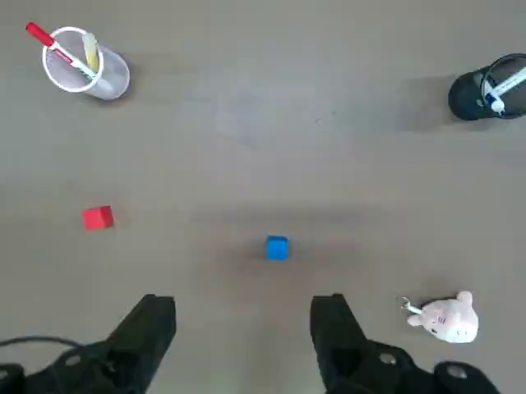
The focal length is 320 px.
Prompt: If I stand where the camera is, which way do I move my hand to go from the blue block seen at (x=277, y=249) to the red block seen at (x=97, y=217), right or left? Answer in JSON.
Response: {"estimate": "left"}

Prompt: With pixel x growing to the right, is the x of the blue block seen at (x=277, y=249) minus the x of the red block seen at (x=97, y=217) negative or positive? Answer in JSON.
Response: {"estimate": "positive"}

